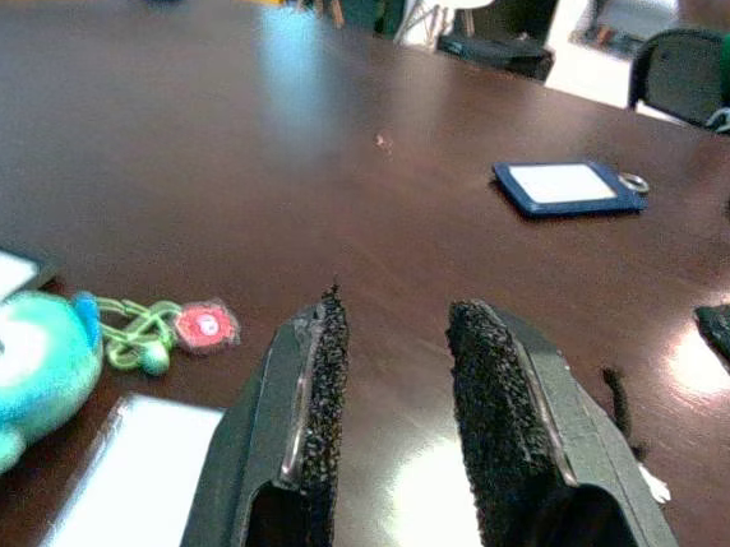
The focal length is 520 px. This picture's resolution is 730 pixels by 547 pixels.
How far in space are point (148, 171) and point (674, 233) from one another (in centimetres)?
36.6

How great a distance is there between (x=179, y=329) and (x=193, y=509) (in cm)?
17.7

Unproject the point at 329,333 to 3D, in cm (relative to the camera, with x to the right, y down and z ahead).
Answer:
(-0.6, 1.0, 9.0)

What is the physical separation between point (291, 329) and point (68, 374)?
12.5cm

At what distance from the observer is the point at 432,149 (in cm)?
42.9

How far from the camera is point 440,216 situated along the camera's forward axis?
34.7 centimetres

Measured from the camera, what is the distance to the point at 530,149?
450 mm

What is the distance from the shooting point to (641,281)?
1.021 feet

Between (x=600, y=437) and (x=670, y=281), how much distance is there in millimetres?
286

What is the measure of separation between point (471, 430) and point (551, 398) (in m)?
0.020

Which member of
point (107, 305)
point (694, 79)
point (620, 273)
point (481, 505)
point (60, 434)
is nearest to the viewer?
point (481, 505)

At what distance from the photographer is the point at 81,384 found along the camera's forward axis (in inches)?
7.04

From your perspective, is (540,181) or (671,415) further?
(540,181)

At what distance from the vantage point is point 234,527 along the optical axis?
64 mm

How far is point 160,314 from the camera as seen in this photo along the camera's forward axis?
0.793ft

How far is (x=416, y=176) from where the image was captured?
389 millimetres

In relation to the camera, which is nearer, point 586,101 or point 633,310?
point 633,310

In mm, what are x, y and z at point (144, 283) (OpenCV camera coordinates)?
(-111, 5, 259)

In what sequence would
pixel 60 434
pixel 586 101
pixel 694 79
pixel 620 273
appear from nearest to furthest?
pixel 60 434, pixel 620 273, pixel 586 101, pixel 694 79

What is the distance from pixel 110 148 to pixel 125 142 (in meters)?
0.014

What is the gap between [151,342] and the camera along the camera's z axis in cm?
22.5

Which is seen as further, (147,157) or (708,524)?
(147,157)

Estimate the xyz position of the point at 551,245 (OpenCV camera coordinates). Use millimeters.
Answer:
(119, -18, 333)
